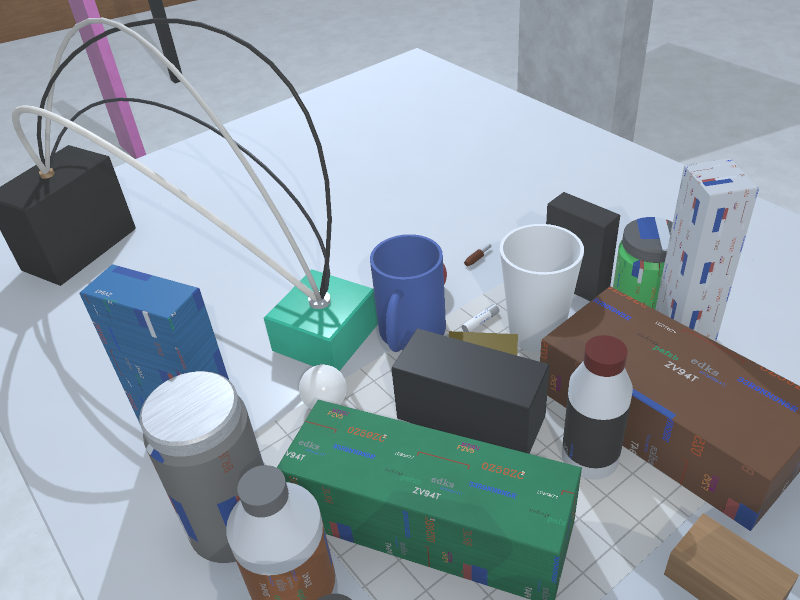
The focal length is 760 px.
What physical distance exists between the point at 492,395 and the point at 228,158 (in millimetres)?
612

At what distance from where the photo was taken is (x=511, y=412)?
60.0 cm

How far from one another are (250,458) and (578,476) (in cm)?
23.1

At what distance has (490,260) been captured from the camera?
83.8cm

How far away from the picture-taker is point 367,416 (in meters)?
0.588

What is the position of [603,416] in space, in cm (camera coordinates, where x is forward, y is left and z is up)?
(56.2, -15.1, -8.7)

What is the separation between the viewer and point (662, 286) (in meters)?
0.685

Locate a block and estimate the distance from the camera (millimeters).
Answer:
(726, 566), 518 millimeters

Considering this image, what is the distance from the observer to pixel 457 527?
51.4cm

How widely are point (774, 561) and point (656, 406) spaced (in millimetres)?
131

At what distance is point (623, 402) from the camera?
558 mm

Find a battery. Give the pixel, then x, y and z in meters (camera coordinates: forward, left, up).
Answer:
(480, 318), at (0.753, -0.080, -0.018)

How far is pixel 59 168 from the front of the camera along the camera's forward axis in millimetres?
850

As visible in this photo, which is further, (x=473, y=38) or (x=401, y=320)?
(x=473, y=38)

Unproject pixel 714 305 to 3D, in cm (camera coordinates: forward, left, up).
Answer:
(65.0, -27.1, -0.5)

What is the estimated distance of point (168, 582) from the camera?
573mm

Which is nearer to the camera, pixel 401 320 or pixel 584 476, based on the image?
pixel 584 476

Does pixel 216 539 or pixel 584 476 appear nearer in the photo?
pixel 216 539

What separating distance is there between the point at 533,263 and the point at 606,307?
8.8 centimetres
